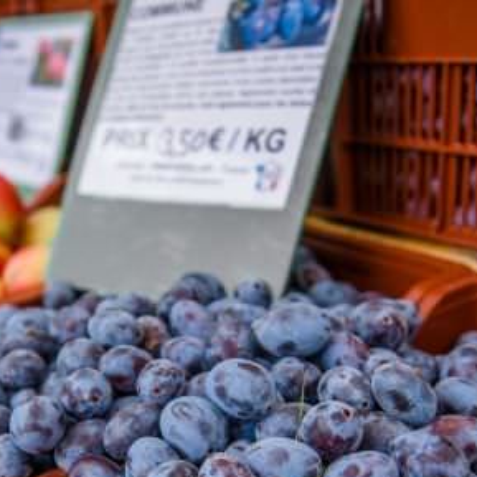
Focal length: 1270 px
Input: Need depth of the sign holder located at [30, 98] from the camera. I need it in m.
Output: 1.154
